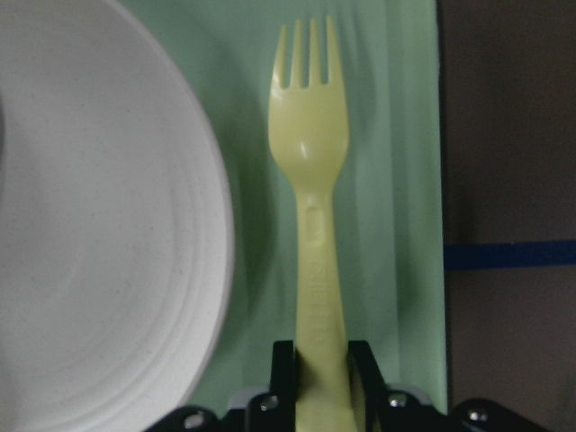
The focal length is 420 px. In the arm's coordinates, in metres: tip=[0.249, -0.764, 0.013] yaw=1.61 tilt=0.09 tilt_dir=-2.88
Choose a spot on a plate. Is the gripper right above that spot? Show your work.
Plate: at (117, 238)
Spot straight below the gripper: (321, 367)
Gap right in the image ~ -0.077 m
Gap up in the image ~ 0.051 m
Image right, in the arm's axes = (cos(yaw), sin(yaw)) = (cos(1.61), sin(1.61)) = (-0.039, 0.999)
Image up, in the arm's axes = (-sin(yaw), cos(yaw)) = (-0.999, -0.039)
Move = gap right * image right + gap up * image up = -0.077 * (-0.039, 0.999) + 0.051 * (-0.999, -0.039) = (-0.048, -0.079) m
New position = tip + move = (0.249, -0.764) + (-0.048, -0.079) = (0.201, -0.843) m
Distance to move = sqrt((-0.048)**2 + (-0.079)**2) = 0.092 m
Lined up (within 0.02 m)? 0.092 >= 0.02, so no
